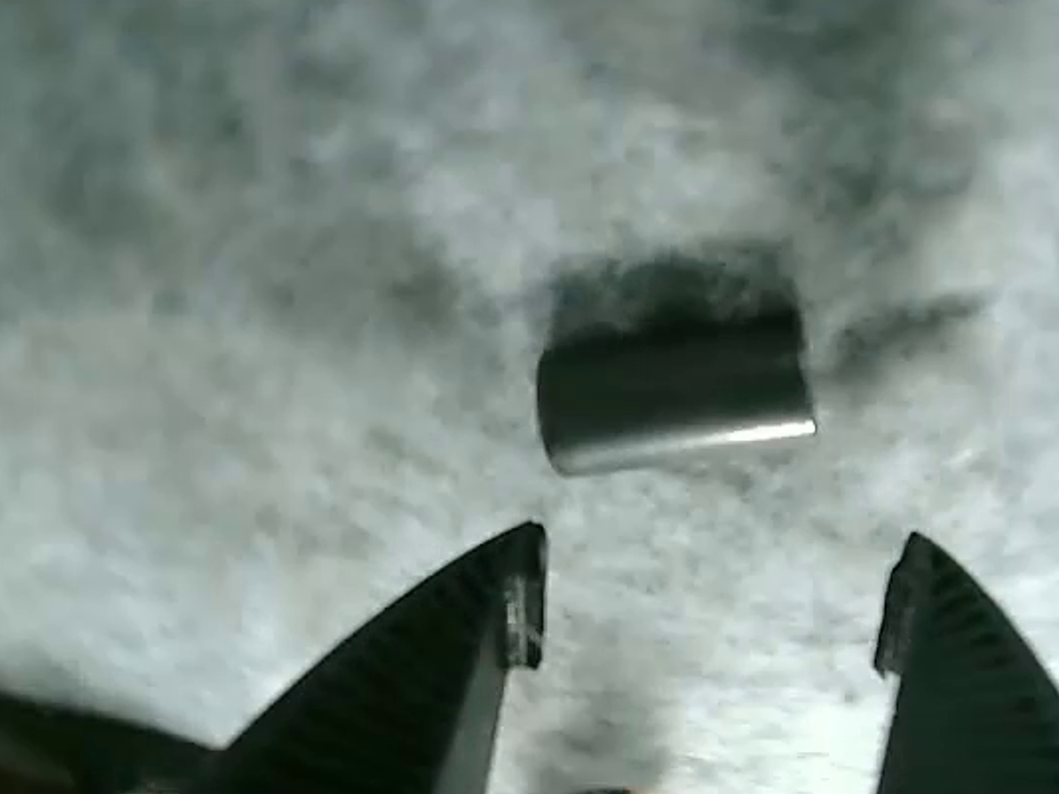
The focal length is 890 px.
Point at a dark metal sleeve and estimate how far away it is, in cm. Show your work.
Location: (675, 392)
Edge pixels: (536, 410), (802, 368)
Size in pixels = sqrt((802 - 536)^2 + (410 - 368)^2) = 269 px
Actual size: about 3.6 cm
Depth = focal length * actual size / size in pixels = 890 * 3.6 / 269 = 11.9 cm
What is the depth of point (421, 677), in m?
0.10
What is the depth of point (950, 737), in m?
0.09
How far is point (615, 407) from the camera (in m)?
0.12
